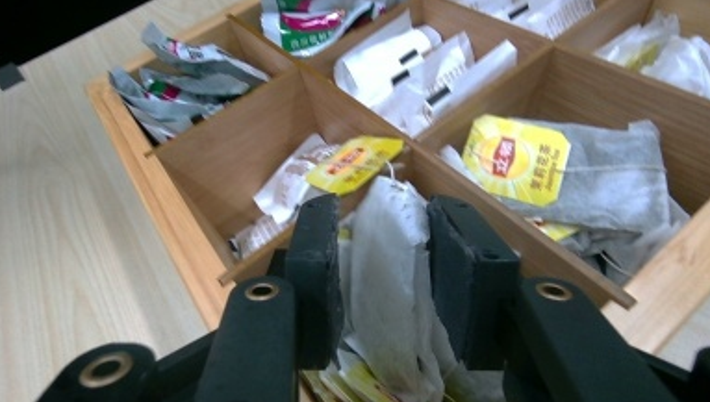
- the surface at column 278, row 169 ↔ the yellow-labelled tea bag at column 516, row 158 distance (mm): 108
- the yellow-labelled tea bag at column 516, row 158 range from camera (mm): 134
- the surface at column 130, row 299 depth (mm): 202
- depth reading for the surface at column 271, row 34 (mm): 207
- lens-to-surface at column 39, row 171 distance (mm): 281
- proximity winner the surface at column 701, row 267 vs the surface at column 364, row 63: surface at column 701, row 267
